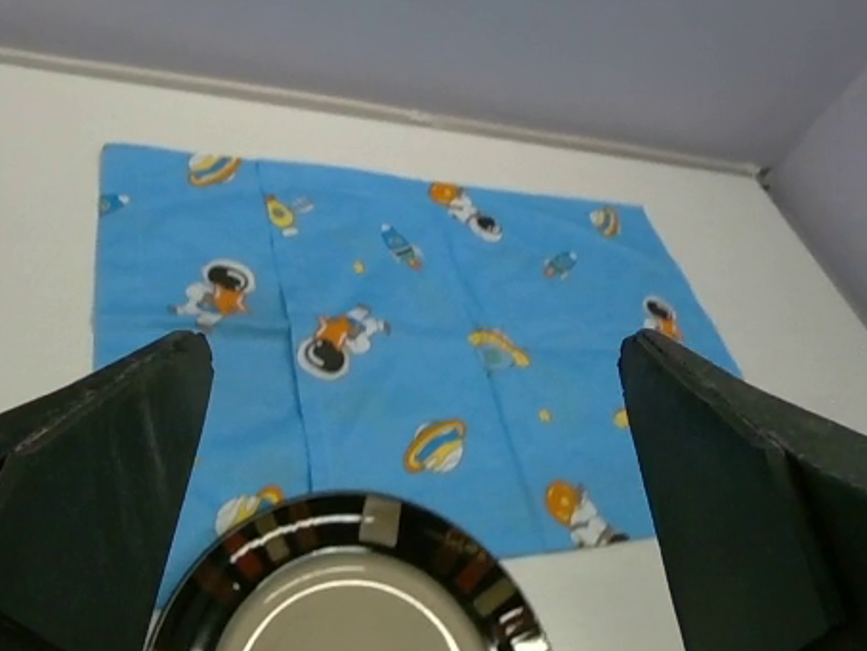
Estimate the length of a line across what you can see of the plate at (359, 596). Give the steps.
Actual size ≈ 19.4 cm
Opposite edges: (174, 596), (522, 596)
Size in pixels = 522 - 174 = 348 px
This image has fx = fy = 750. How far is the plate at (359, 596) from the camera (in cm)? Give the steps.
Distance = focal length × actual size / size in pixels = 750 × 19.4 / 348 = 41.8 cm
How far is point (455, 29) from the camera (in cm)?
74.5
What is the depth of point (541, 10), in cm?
75.5
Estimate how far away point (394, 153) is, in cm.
73.0
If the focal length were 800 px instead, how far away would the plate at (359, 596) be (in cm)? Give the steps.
Distance = focal length × actual size / size in pixels = 800 × 19.4 / 348 = 44.6 cm
